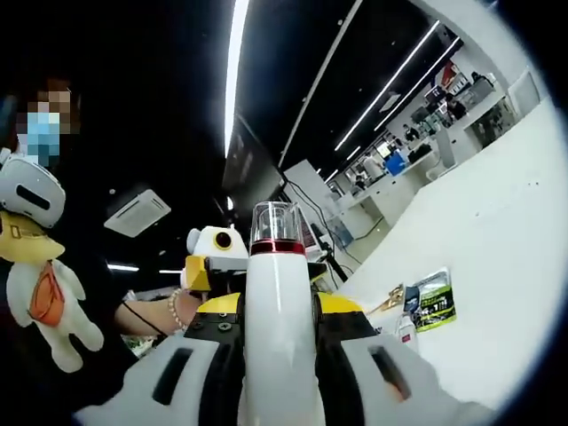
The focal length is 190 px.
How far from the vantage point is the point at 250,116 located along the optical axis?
2.670 metres

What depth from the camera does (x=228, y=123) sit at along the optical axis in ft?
6.917

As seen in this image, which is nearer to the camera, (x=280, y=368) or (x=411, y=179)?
(x=280, y=368)

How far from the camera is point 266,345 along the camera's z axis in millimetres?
76

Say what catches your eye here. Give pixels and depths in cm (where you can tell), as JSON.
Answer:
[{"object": "bracelet", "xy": [171, 308]}, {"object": "table", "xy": [506, 222]}, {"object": "small bottle", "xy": [406, 330], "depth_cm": 21.1}, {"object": "white bottle", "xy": [277, 337], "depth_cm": 7.8}, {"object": "green sachet", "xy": [435, 302]}]

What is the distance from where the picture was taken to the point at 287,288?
0.096 metres

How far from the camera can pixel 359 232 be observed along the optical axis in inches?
142.52

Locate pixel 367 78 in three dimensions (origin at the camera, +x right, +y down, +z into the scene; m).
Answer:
(1.902, -2.971, 3.020)

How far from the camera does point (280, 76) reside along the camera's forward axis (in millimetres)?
2154

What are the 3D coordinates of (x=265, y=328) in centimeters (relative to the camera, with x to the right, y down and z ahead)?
(-0.8, 5.8, 8.2)

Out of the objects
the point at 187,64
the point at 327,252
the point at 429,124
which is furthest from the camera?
the point at 429,124

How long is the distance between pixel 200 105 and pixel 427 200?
7.503 ft

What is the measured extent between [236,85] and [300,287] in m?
2.118

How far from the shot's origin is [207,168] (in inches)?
111.89

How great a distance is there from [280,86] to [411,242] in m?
2.743

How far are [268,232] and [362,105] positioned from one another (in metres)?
5.262

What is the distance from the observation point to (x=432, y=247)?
0.398 metres

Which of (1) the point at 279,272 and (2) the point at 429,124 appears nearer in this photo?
(1) the point at 279,272
